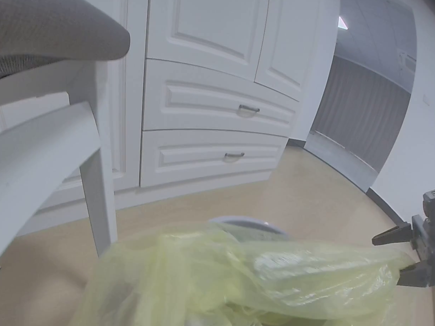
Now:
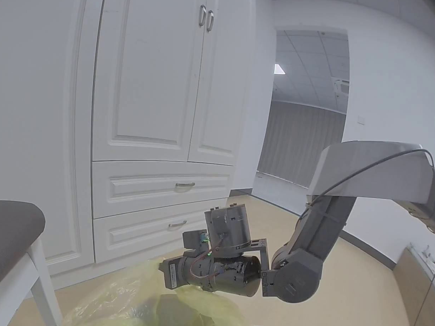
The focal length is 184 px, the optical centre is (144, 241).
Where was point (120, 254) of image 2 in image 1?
[168, 180]
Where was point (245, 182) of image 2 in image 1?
[301, 133]
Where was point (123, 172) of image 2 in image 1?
[183, 77]
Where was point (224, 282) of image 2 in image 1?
moved
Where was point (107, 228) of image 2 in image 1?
[157, 145]
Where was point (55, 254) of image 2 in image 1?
hidden
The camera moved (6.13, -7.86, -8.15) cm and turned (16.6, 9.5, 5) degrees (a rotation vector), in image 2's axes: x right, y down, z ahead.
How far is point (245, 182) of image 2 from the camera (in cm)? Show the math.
Match in image 1: (301, 133)
Lens distortion: too large to triangulate
Estimated depth ≈ 214.4 cm
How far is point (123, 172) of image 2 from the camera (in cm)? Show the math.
Match in image 1: (183, 77)
Lens distortion: too large to triangulate
Estimated depth ≈ 56.6 cm
